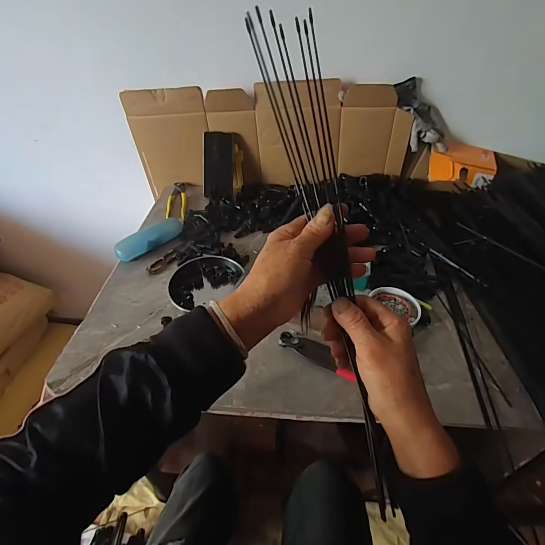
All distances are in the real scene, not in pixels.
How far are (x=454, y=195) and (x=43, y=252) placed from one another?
1395mm

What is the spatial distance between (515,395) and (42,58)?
1466mm

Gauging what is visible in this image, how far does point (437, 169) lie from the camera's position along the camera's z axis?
0.815 m

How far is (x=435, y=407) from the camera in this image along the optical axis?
489 millimetres

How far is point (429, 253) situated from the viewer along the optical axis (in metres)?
0.717

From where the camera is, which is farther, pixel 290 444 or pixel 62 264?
pixel 62 264

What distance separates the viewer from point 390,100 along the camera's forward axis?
732 millimetres

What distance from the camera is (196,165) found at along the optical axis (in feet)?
2.983

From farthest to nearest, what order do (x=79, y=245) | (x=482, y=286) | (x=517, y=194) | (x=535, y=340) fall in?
(x=79, y=245) → (x=517, y=194) → (x=482, y=286) → (x=535, y=340)

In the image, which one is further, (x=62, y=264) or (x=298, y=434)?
(x=62, y=264)

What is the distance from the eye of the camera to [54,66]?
3.342ft

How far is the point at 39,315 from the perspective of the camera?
4.054 ft

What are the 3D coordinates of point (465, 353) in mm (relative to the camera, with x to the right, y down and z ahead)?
(312, 129, 556)

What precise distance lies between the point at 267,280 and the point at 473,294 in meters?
0.519

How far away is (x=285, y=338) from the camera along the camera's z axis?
549 millimetres

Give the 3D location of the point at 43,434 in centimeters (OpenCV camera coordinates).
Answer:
(-15.8, 11.1, 23.9)

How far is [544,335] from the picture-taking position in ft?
1.717

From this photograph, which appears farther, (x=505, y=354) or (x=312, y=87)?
(x=312, y=87)

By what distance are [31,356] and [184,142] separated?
1025 mm

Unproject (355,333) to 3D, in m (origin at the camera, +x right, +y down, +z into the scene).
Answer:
(0.076, 0.055, 0.314)

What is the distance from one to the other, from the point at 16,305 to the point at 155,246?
0.749 meters

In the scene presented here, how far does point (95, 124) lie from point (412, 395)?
1313mm

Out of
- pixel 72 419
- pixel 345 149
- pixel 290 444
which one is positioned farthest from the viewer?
pixel 290 444
